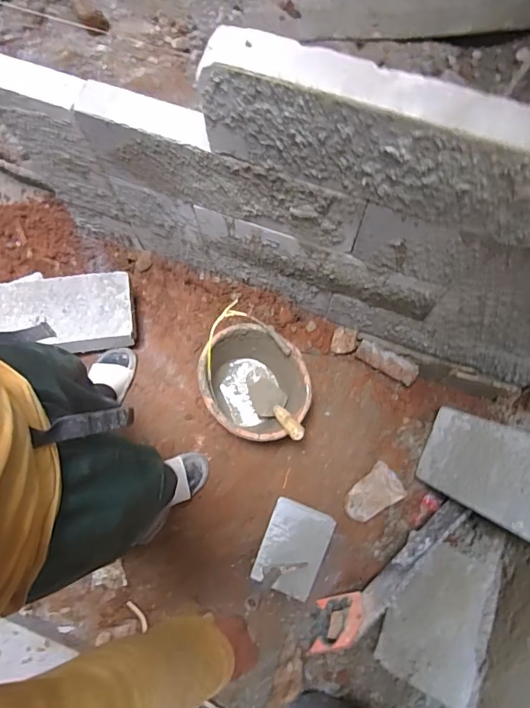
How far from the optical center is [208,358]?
1.081 m

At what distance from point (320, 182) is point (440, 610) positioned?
944 mm

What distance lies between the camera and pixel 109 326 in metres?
1.206

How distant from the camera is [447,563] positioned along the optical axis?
1.079 m

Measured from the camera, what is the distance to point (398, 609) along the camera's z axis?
41.82 inches

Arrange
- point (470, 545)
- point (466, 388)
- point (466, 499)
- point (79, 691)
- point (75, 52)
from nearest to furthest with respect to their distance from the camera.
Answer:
point (79, 691)
point (466, 499)
point (470, 545)
point (466, 388)
point (75, 52)

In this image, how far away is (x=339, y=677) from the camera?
3.606 feet

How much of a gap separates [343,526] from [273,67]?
3.382ft

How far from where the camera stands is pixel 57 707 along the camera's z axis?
0.960ft

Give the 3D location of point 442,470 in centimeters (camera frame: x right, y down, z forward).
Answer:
(43.9, 28.7, 113.4)

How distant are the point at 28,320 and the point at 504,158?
1113 mm

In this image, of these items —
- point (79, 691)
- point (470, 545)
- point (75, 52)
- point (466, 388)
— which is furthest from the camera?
point (75, 52)

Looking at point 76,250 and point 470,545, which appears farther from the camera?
point 76,250

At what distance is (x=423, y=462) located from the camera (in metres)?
1.190

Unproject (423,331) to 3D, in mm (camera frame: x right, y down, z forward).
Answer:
(415, -59, 1199)

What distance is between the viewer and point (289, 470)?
4.093ft

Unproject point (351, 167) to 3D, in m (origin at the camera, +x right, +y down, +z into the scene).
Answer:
(0.140, -0.301, 0.740)

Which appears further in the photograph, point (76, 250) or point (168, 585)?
point (76, 250)

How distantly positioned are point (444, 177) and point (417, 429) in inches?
28.90

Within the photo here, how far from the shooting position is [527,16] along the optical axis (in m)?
1.566

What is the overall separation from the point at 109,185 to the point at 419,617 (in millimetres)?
1242

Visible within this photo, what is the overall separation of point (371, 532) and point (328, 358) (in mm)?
485

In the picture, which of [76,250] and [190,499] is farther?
[76,250]
